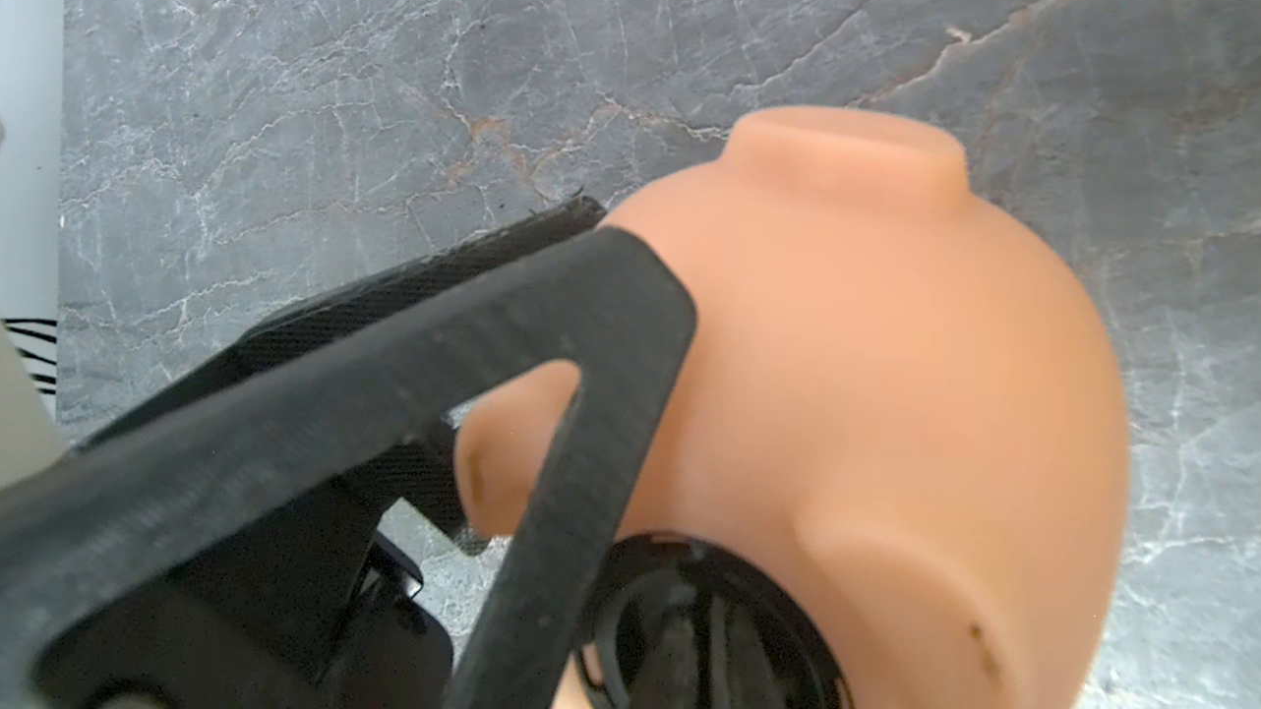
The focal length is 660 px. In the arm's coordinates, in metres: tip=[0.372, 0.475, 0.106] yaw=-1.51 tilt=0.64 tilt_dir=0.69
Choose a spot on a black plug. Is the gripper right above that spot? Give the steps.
Black plug: pixel (810, 650)
Where the gripper would land: (841, 472)
Offset right in the picture ≈ 0.016 m (measured parallel to the ground, though from here the point appears left of the landing spot)
Offset up in the picture ≈ 0.005 m (measured parallel to the ground, though from here the point appears below the landing spot)
Picture right, in the arm's axes = (cos(yaw), sin(yaw)) = (cos(-1.51), sin(-1.51)) = (0.061, -0.998)
Picture up, in the arm's axes = (-sin(yaw), cos(yaw)) = (0.998, 0.061)
Move = offset right × picture right + offset up × picture up = 0.016 × (0.061, -0.998) + 0.005 × (0.998, 0.061) = (0.006, -0.016) m
New position = tip + move = (0.372, 0.475) + (0.006, -0.016) = (0.378, 0.459) m
Length of the move = √(0.006² + (-0.016)²) = 0.017 m
Lined up (within 0.02 m)? 0.017 < 0.02, so yes
